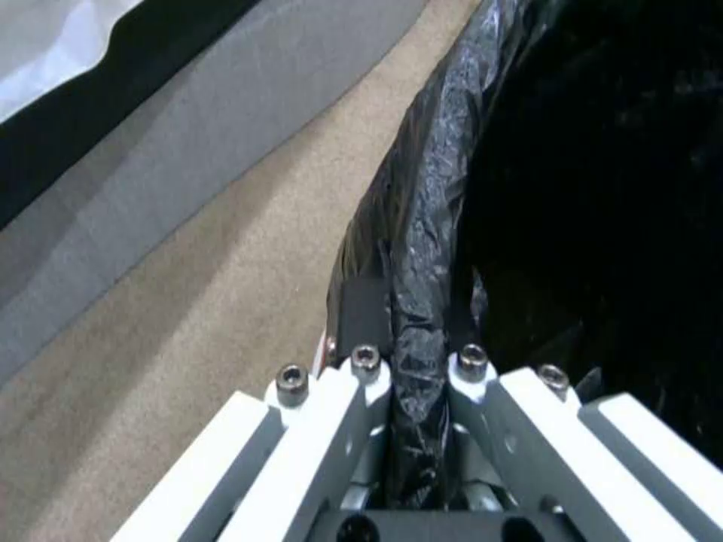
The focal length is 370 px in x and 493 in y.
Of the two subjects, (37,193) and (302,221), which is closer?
(37,193)

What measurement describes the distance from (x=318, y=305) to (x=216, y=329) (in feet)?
0.441

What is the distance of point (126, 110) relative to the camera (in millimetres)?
363

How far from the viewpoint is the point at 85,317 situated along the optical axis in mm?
468

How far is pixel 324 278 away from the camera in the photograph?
523mm

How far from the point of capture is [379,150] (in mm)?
646

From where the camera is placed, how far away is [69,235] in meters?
0.403

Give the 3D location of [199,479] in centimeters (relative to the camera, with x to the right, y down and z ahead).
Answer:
(-2.8, 2.7, 6.3)

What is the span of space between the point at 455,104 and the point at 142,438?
0.448 metres

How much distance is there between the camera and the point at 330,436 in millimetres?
70

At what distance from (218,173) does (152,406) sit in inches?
10.26

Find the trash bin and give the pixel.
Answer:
(452, 189)

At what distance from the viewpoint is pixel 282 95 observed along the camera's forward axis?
22.61 inches

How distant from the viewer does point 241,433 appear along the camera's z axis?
0.072 meters

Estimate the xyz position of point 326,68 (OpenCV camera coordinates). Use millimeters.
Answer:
(-60, -258, 625)

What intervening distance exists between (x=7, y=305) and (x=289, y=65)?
0.412 meters

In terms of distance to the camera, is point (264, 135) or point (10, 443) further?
point (264, 135)

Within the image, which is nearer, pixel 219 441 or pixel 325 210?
pixel 219 441
